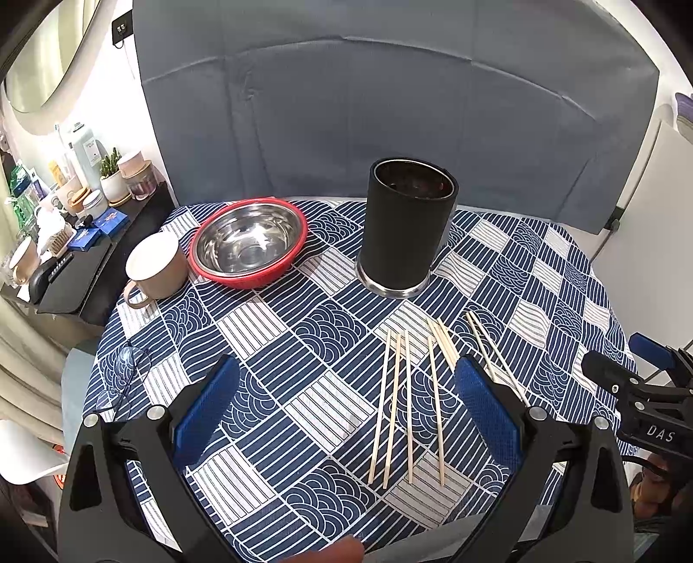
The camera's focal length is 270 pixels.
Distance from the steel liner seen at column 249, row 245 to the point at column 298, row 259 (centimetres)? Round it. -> 8 centimetres
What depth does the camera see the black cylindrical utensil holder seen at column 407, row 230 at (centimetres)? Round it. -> 29 centimetres
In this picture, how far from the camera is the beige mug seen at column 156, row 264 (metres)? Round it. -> 0.31 metres
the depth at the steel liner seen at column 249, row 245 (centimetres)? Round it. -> 41 centimetres
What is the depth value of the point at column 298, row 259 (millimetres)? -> 418 millimetres
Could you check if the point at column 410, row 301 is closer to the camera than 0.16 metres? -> no
